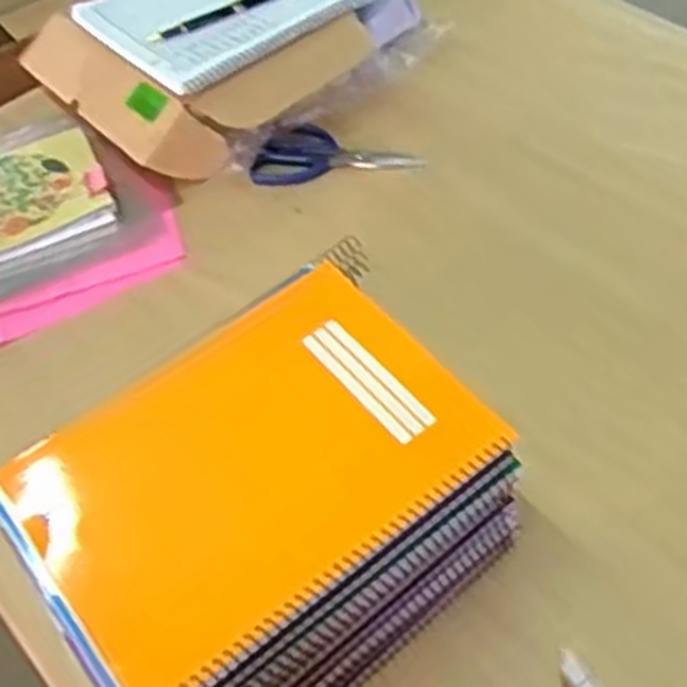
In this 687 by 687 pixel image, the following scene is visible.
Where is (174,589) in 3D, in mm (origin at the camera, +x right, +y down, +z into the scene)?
(-115, 171, 721)

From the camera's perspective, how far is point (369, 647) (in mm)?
617

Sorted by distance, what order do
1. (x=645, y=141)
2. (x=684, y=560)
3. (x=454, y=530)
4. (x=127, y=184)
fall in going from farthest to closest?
(x=127, y=184)
(x=645, y=141)
(x=684, y=560)
(x=454, y=530)

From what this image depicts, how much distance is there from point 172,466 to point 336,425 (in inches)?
4.47

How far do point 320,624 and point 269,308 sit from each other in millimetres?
220

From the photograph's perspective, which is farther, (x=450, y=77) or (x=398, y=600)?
(x=450, y=77)

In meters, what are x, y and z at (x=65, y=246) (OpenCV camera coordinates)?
(-0.266, -0.096, 0.996)

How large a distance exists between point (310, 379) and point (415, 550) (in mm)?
151

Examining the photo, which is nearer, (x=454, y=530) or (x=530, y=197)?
(x=454, y=530)

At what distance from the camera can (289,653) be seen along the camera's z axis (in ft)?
1.835

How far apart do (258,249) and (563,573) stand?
1.430 feet

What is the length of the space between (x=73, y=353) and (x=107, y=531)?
0.254 metres

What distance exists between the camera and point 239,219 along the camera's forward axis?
98.5 centimetres

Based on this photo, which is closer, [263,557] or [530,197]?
[263,557]

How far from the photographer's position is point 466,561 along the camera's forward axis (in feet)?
2.104

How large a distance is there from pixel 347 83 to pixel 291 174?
12.6 centimetres

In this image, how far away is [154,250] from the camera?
964mm

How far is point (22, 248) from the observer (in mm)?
1004

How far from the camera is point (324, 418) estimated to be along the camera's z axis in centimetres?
69.1

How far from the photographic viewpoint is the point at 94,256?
981mm

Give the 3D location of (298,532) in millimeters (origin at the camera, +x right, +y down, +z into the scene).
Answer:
(-30, 133, 716)

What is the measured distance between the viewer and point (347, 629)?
589 millimetres

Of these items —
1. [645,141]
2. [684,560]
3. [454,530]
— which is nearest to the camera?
[454,530]
